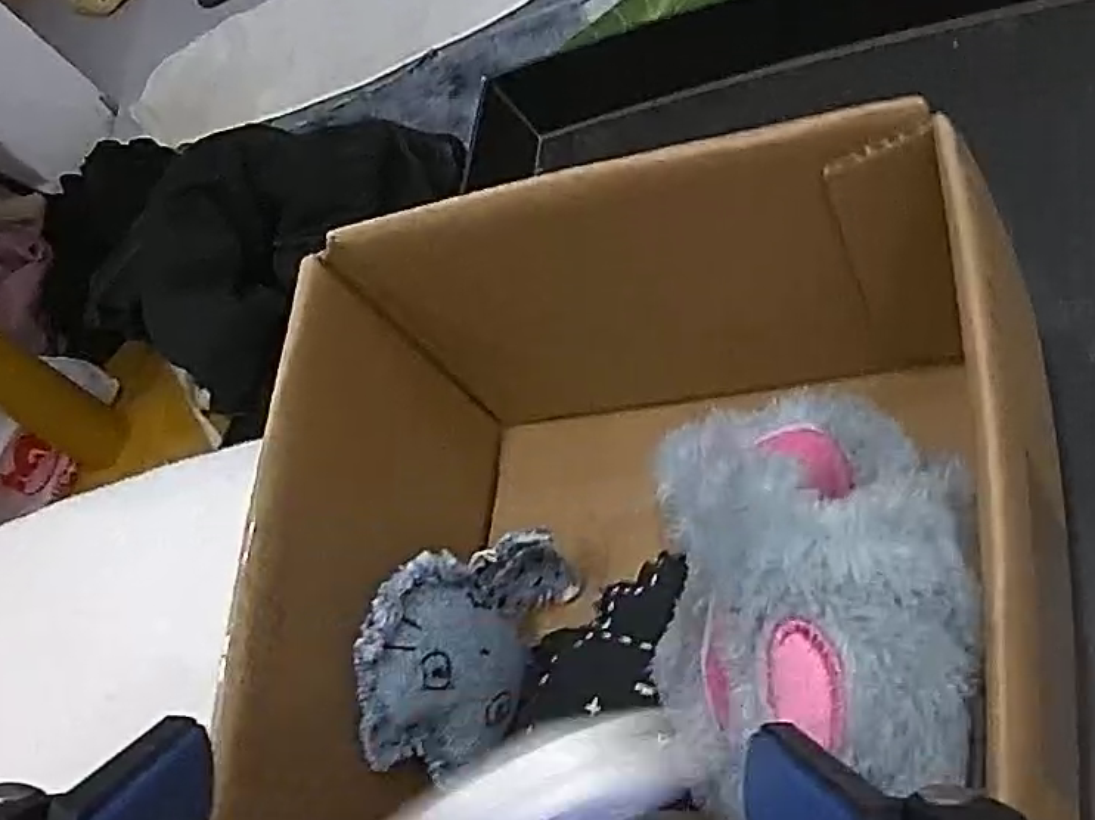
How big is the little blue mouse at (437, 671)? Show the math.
Actual span ≈ 5.8 cm
Edge pixels: (393, 770), (498, 539)
Span in pixels = √((498 - 393)² + (770 - 539)²) = 254 px
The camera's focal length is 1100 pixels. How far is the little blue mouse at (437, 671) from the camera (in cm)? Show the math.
Distance = focal length · actual span / span in pixels = 1100 · 5.8 / 254 = 25.1 cm
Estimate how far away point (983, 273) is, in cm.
16.5
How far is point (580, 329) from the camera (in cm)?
26.3
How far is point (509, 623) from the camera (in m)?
0.26
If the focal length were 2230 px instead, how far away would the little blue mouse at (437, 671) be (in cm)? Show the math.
Distance = focal length · actual span / span in pixels = 2230 · 5.8 / 254 = 50.9 cm
